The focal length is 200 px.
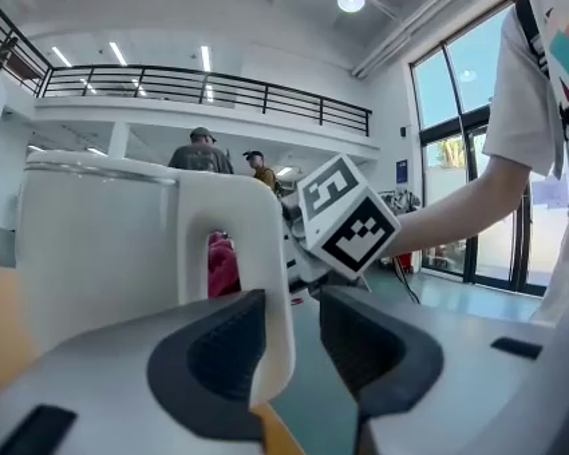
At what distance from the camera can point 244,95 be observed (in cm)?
366.7

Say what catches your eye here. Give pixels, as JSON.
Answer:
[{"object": "handle", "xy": [255, 276]}]

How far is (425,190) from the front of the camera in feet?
11.352

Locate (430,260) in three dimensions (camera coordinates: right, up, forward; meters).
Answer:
(2.729, -0.715, 3.359)

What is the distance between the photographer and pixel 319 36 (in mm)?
3780

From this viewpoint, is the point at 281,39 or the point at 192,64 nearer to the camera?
the point at 281,39

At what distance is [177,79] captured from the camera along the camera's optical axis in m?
3.190

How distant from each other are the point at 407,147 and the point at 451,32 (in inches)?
102.60

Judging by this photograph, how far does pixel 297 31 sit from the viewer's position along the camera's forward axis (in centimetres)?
362.6

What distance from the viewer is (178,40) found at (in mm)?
3820

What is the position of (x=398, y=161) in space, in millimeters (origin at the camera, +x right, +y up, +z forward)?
(2406, 1329, 3728)

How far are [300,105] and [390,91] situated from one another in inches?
85.48

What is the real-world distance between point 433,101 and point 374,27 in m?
2.784

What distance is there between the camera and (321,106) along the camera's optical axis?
13.209ft

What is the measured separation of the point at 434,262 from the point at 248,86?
17.320ft

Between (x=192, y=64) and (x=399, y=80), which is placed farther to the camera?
(x=192, y=64)

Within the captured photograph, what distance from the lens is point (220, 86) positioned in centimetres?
351.8

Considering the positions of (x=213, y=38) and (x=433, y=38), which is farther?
(x=213, y=38)
